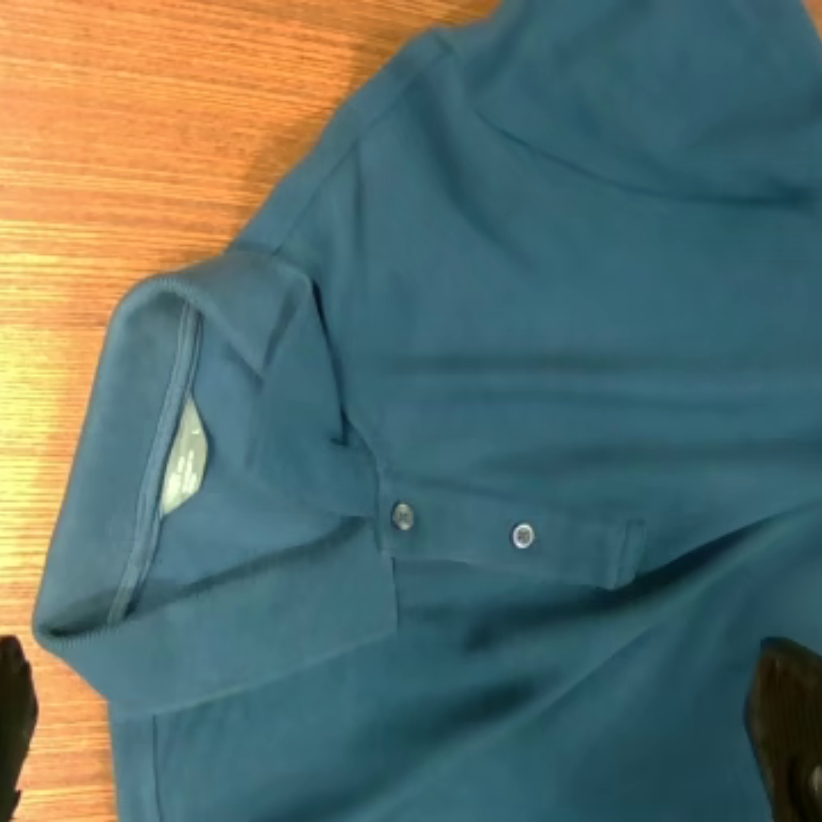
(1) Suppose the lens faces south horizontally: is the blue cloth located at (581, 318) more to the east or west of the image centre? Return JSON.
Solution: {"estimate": "west"}
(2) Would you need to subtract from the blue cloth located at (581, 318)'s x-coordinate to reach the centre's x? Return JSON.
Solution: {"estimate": "yes"}
